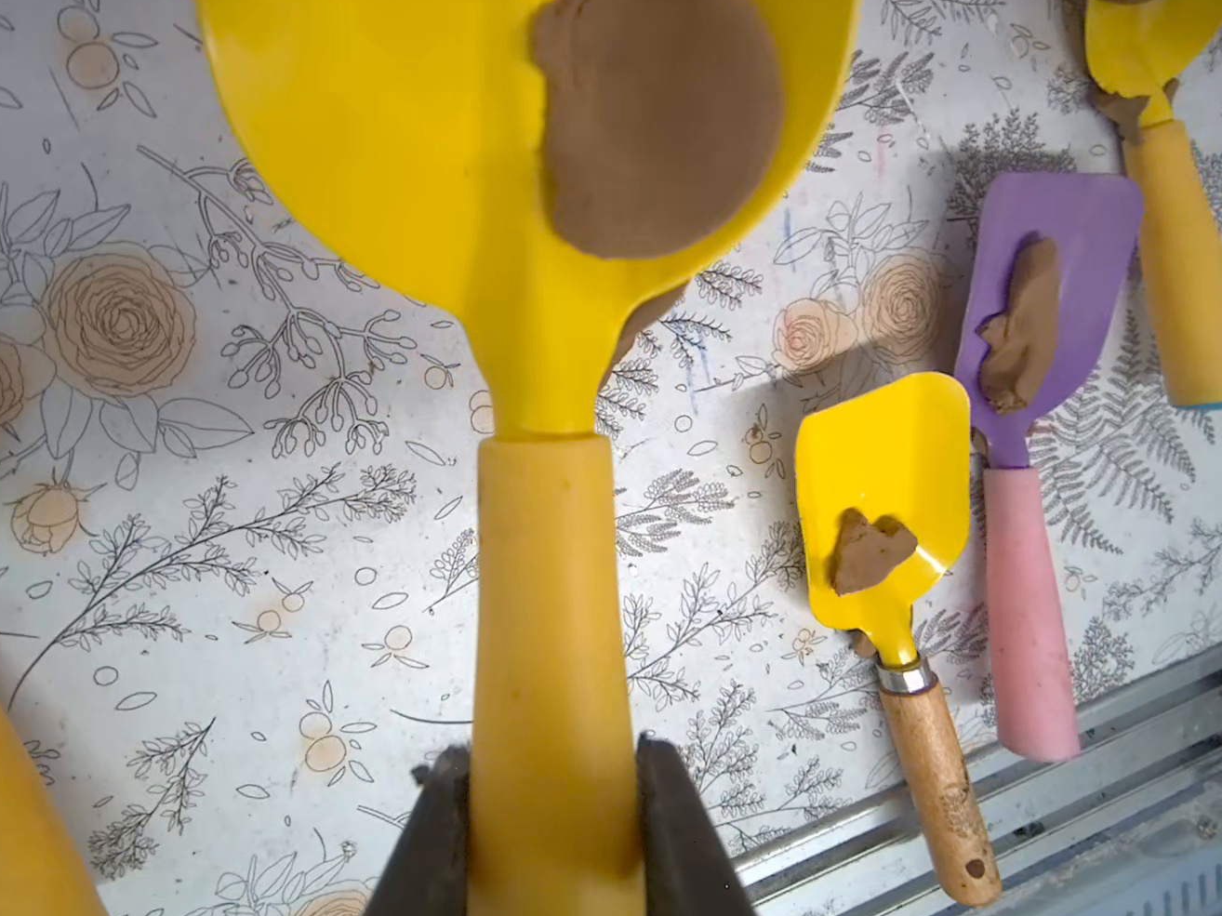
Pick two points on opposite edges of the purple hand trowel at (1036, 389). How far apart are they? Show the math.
Real size ≈ 19.5 cm
Edges: (997, 725), (1062, 173)
Size in the image = √((1062 − 997)² + (725 − 173)²) = 556 px
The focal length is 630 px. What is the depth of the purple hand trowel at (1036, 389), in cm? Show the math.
Distance = focal length × real size / size in the image = 630 × 19.5 / 556 = 22.1 cm
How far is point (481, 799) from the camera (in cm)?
7.5
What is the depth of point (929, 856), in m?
0.269
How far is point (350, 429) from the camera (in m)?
0.197
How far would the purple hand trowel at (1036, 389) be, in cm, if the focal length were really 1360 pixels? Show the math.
Distance = focal length × real size / size in the image = 1360 × 19.5 / 556 = 47.7 cm
